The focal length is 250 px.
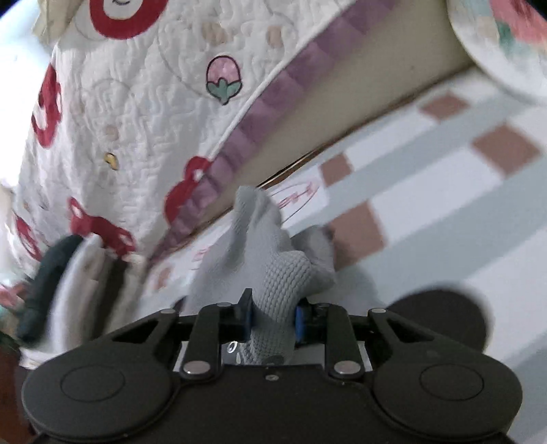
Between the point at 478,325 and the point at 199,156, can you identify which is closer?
the point at 478,325

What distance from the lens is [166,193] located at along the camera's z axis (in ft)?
1.624

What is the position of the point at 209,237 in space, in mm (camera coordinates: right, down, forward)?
(-108, 4, 444)

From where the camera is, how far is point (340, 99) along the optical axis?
356 millimetres

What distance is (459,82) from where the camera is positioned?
0.619ft

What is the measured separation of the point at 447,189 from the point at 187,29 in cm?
39.9

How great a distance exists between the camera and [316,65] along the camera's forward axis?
1.043 ft

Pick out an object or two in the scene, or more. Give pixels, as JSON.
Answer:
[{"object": "floral cushion", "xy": [505, 44]}]

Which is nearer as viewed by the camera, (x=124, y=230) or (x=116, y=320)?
(x=116, y=320)

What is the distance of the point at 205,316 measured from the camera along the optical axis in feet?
0.277

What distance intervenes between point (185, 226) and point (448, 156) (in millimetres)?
529

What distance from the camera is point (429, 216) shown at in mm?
167

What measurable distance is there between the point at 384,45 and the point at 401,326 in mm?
416

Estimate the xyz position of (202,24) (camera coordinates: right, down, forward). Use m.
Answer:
(-0.101, -0.317, 0.271)

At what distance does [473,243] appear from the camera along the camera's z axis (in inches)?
5.08

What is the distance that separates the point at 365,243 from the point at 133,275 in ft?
1.845

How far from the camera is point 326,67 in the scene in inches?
12.62

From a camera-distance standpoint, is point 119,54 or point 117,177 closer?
point 119,54
